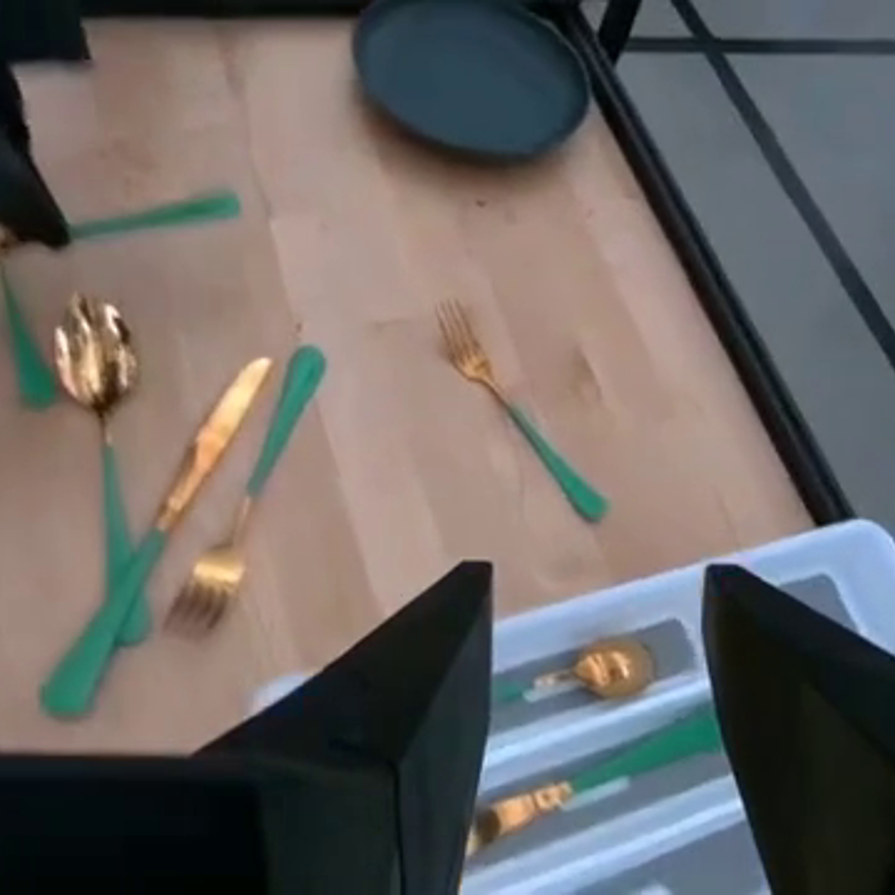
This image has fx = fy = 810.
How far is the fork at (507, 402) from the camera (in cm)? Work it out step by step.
Actual span ≈ 18.2 cm
Endpoints: (438, 309), (595, 521)
Span in the image = √((595 − 438)² + (521 − 309)²) = 264 px
Distance from the camera = focal length × actual span / span in the image = 810 × 18.2 / 264 = 55.8 cm
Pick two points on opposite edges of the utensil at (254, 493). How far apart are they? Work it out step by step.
Actual span ≈ 18.9 cm
Endpoints: (187, 633), (322, 353)
Span in the image = √((322 − 187)² + (633 − 353)²) = 311 px
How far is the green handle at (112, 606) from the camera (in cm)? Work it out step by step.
Actual span ≈ 9.8 cm
Endpoints: (58, 715), (149, 533)
Span in the image = √((149 − 58)² + (715 − 533)²) = 203 px
Distance from the camera = focal length × actual span / span in the image = 810 × 9.8 / 203 = 39.1 cm
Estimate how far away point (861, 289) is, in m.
1.986
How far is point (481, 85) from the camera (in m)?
0.657
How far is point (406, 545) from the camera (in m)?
0.469
